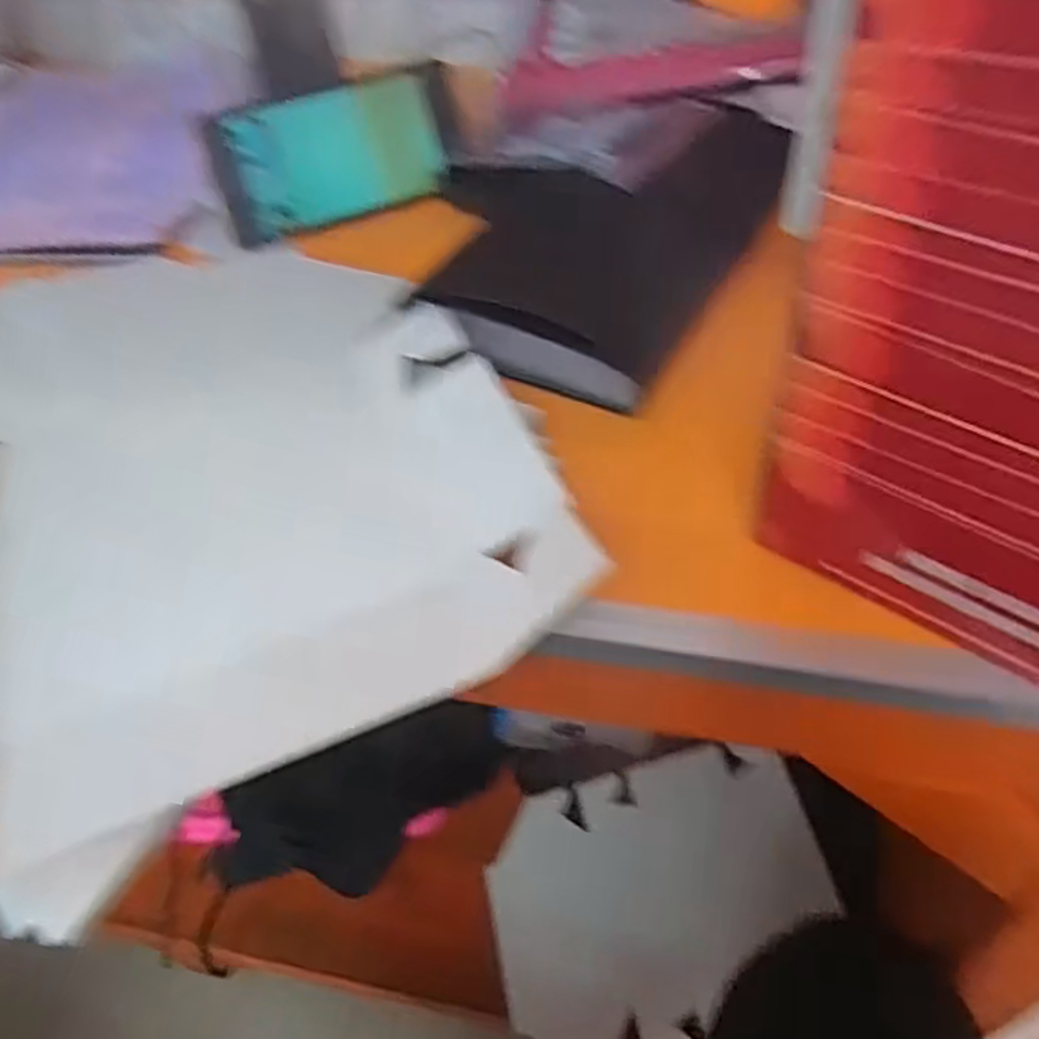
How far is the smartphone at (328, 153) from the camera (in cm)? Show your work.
Opposite edges: (215, 183), (452, 114)
Actual span across the line of sight ≈ 15.9 cm
Apparent span = √((452 - 215)² + (183 - 114)²) = 247 px
Focal length ≈ 850 px
Depth = focal length · actual span / apparent span = 850 · 15.9 / 247 = 54.7 cm
